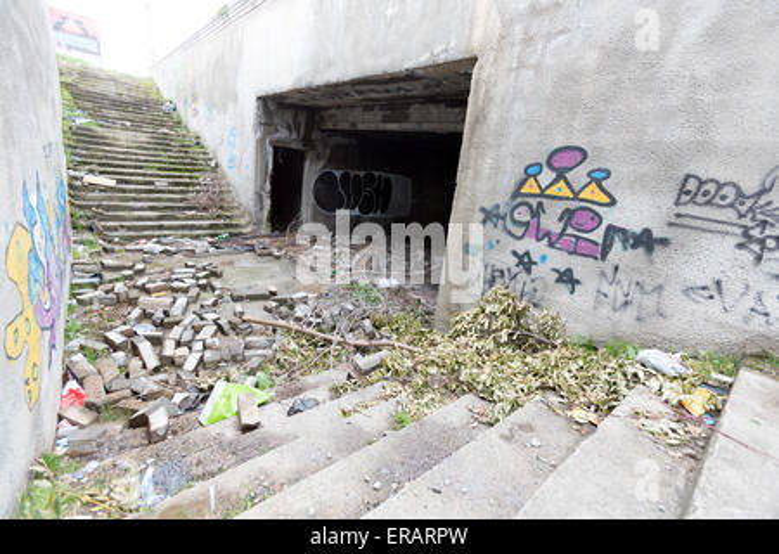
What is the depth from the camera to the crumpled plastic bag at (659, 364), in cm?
261.5
